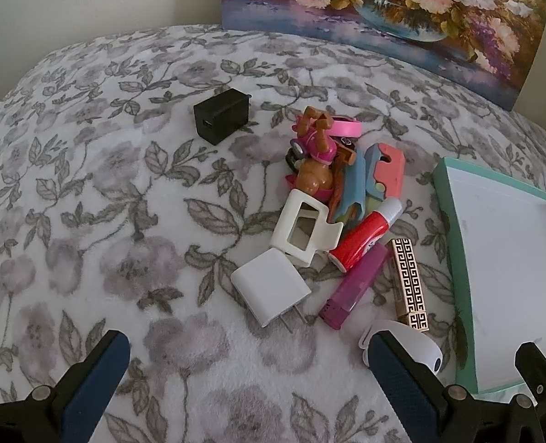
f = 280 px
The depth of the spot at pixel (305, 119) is twenty-two centimetres.
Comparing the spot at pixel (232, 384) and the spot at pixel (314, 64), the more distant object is the spot at pixel (314, 64).
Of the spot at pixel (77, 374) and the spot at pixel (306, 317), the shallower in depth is the spot at pixel (77, 374).
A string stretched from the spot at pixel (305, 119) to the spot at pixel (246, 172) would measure eight centimetres.
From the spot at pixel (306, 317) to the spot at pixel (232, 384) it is seven centimetres.
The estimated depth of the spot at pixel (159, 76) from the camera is thirty-five centimetres.
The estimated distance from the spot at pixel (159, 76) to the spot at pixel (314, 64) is twenty-two centimetres.
